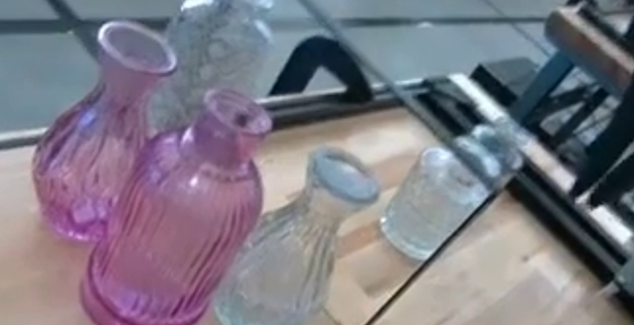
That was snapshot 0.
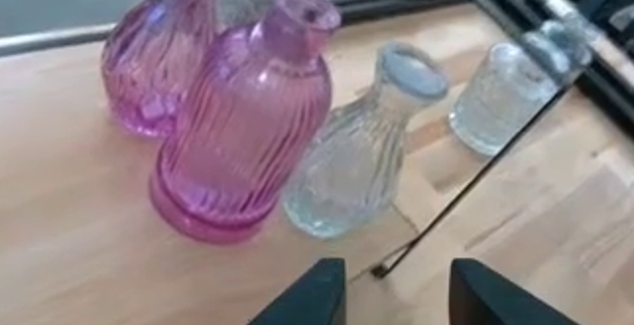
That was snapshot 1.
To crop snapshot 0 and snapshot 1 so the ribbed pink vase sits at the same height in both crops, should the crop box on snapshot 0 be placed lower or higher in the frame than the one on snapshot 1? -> lower
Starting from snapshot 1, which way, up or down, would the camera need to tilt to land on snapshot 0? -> up
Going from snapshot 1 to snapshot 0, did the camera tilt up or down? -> up
